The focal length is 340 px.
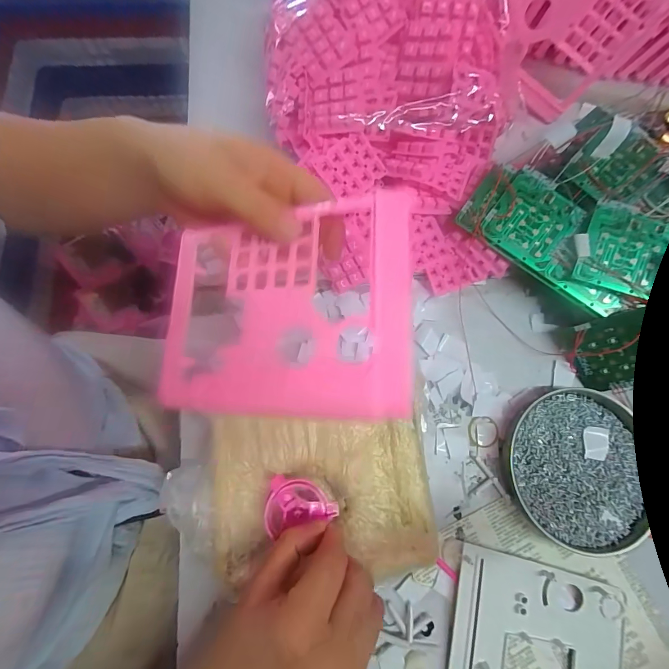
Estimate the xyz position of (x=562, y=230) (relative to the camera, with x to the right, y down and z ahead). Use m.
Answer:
(0.211, -0.096, 0.314)

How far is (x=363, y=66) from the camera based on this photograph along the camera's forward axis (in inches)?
12.52

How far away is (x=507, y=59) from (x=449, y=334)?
0.283m

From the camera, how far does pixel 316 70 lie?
31.4cm

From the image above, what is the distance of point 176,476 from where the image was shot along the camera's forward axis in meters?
0.273

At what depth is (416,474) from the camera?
11.42 inches

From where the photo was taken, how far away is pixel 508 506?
309 mm

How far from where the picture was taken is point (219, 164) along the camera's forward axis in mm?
203

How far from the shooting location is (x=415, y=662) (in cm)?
27.5

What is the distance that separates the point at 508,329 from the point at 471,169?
17.0 cm

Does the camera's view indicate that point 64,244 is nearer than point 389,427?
No

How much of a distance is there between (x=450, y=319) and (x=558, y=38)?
314 millimetres

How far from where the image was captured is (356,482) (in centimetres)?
28.3

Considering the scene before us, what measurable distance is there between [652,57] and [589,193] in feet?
0.723

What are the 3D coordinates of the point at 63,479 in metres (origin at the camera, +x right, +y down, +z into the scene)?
(-0.179, 0.096, 0.224)

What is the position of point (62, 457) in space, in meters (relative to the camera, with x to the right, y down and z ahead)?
(-0.170, 0.077, 0.212)

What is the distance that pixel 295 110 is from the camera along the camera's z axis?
0.328 metres

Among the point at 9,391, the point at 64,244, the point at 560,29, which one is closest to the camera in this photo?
the point at 9,391

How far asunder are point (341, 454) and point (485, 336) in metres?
0.191

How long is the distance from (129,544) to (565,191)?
52.6 centimetres

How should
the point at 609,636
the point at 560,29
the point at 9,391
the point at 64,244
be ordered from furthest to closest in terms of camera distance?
the point at 64,244
the point at 560,29
the point at 609,636
the point at 9,391

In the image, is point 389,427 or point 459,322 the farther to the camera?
point 459,322
